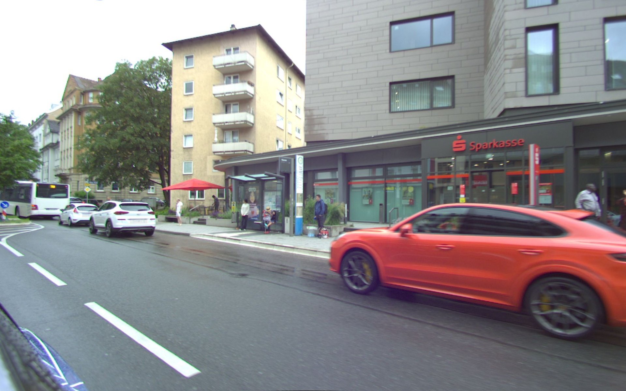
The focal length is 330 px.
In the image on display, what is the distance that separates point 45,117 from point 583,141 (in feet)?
300

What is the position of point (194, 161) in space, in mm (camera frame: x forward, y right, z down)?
(33433, -11719, -3262)

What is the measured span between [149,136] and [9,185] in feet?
56.7

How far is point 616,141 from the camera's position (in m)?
11.0

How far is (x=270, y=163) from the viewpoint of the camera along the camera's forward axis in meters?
22.6

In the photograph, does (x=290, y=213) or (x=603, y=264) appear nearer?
(x=603, y=264)

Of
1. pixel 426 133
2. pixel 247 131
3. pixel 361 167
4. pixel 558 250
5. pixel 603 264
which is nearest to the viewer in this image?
pixel 603 264

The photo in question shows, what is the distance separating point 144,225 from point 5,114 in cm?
1398

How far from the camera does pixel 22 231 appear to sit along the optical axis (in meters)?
16.0

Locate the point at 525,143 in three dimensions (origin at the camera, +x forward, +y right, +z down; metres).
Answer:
(11.86, 7.93, -1.80)

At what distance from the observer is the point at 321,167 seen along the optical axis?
64.3 feet

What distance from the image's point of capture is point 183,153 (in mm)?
33940

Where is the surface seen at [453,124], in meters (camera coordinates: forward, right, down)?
(14.46, 6.45, -3.03)

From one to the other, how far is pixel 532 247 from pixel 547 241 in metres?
0.17

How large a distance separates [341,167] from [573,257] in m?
14.6

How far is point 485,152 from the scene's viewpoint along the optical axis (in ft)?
42.5

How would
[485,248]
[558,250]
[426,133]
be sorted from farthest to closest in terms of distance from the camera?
1. [426,133]
2. [485,248]
3. [558,250]

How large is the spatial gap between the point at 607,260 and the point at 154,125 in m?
40.9

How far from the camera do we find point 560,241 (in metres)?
3.99

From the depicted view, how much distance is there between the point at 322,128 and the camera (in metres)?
20.3

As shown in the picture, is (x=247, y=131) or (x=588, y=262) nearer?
(x=588, y=262)

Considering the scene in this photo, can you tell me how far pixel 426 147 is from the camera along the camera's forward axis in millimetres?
14316
